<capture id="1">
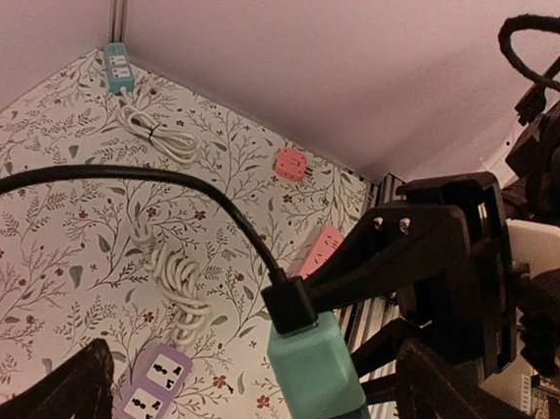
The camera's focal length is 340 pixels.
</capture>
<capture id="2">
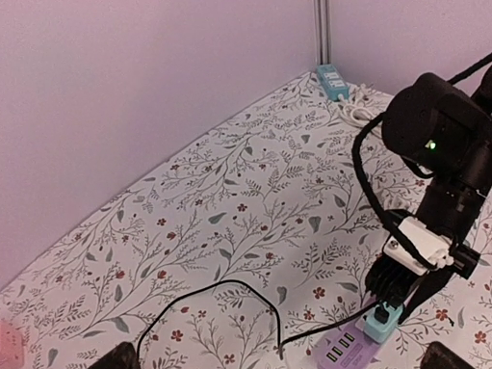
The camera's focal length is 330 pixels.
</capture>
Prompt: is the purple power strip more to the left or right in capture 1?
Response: Left

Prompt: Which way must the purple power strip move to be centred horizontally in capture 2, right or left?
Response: Left

